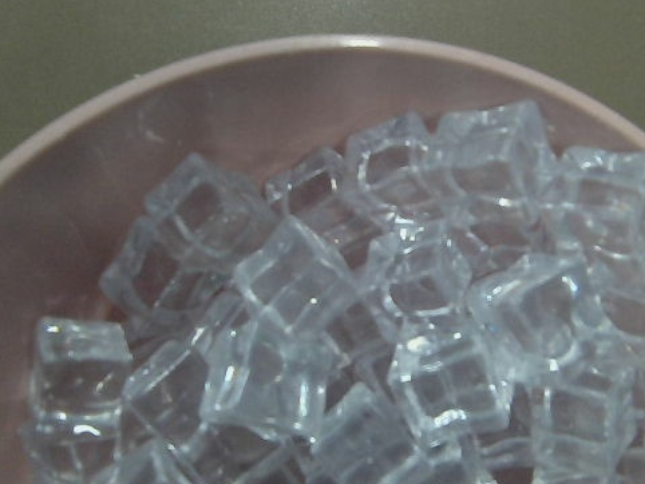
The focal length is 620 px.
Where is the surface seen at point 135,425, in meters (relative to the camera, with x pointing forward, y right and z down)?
(0.160, -0.047, 0.047)

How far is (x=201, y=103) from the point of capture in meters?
0.14

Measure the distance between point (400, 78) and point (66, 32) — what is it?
5.55 inches

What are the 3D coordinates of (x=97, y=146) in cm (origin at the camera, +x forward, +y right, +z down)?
(13.0, -4.6, -2.0)

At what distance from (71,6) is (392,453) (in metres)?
0.19

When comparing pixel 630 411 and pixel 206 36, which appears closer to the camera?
pixel 630 411

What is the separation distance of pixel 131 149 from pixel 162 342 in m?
0.06

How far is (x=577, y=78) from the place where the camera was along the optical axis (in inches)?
9.31

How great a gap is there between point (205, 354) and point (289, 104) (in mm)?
67

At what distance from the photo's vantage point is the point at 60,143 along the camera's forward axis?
124 millimetres

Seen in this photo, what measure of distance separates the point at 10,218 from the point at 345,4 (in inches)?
6.04

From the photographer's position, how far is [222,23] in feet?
0.76

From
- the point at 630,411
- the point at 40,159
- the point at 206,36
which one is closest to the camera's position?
the point at 40,159

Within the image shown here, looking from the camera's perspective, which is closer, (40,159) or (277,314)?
(40,159)

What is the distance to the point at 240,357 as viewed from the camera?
0.16m

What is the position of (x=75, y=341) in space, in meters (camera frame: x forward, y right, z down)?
(0.158, -0.062, 0.025)

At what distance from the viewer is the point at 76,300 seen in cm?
16.3

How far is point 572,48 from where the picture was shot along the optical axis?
239 mm

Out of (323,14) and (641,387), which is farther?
(323,14)

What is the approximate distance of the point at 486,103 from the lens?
148 mm

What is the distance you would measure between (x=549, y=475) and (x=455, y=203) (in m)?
0.07

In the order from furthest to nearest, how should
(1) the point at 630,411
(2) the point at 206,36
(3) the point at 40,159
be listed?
(2) the point at 206,36
(1) the point at 630,411
(3) the point at 40,159

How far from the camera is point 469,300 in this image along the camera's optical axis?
0.505 ft
